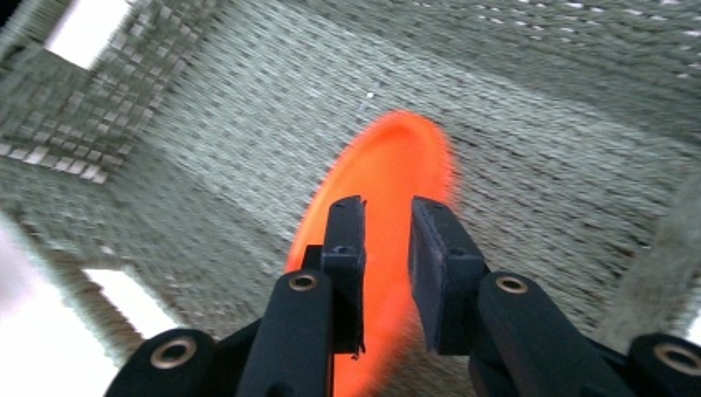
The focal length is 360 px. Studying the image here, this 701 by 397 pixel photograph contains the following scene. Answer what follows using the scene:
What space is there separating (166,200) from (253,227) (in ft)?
0.303

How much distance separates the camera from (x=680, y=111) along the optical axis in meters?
0.195

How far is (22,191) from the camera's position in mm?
224

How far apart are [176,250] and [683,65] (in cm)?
34.4

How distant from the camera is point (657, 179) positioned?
19.2cm

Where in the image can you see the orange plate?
[376, 205]

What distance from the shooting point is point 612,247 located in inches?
7.54

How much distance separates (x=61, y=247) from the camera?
18.8cm

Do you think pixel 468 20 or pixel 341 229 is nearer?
pixel 341 229

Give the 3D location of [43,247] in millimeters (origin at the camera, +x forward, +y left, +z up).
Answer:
(178, 153, -24)

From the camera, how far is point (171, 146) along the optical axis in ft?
1.036

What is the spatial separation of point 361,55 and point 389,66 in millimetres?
26

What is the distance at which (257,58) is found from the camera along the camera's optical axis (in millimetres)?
308

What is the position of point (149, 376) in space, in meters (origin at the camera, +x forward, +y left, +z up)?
(0.051, 0.029, -0.026)

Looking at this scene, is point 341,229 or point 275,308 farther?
point 341,229

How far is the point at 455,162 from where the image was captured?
231mm

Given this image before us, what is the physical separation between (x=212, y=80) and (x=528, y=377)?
0.334m
